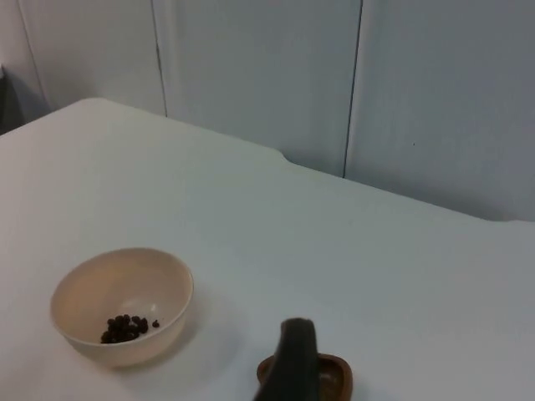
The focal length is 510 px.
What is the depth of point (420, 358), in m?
0.547
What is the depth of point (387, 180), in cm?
84.6
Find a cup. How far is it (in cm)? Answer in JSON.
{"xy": [330, 377], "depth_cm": 51.1}
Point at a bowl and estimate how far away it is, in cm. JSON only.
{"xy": [123, 305], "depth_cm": 59.9}
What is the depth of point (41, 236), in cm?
72.2
